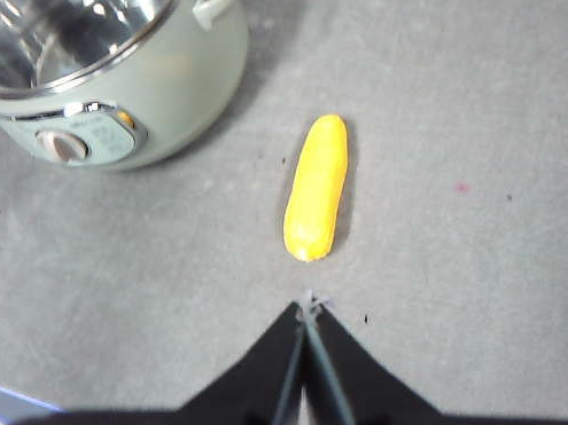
Input: Fill the blank with left or right so the sentence is incorrect for the camera view: 'The gripper is not to the ___ of the pot handle.'
Output: right
Input: From the camera's view, which way should the gripper move to get away from the pot handle: right or left?
Output: right
